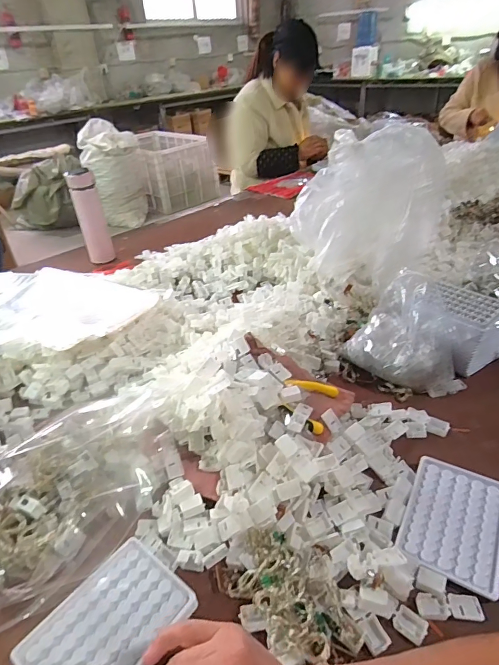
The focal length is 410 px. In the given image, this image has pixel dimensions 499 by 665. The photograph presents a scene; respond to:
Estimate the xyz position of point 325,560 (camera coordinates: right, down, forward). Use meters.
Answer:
(0.074, 0.223, 0.402)

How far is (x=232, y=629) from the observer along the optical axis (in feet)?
0.92

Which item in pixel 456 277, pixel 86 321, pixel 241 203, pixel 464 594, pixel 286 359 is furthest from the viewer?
pixel 241 203

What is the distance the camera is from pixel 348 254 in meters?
0.83

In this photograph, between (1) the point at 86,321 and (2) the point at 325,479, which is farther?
(1) the point at 86,321

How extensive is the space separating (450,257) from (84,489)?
2.657 ft

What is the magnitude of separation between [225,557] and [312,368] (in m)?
0.31

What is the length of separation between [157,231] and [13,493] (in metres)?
0.95

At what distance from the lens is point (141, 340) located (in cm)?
72.1

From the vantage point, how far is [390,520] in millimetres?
442

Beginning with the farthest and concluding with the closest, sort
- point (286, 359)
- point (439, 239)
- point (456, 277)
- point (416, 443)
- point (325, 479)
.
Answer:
point (439, 239), point (456, 277), point (286, 359), point (416, 443), point (325, 479)

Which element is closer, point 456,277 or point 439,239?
point 456,277

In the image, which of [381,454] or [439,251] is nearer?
[381,454]

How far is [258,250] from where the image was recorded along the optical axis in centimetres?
95.0

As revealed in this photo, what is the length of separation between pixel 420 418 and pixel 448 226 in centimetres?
58.6

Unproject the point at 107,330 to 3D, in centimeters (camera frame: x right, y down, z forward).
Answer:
(-23.0, -0.3, 66.7)

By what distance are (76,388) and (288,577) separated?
44.3 cm

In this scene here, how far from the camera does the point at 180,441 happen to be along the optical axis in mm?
513

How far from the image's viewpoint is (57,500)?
478 millimetres

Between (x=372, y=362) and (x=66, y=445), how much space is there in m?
0.43

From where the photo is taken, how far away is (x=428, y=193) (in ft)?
2.45

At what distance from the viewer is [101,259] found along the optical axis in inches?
42.50

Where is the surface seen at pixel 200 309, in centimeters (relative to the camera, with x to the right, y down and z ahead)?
(-9.7, -4.6, 82.4)
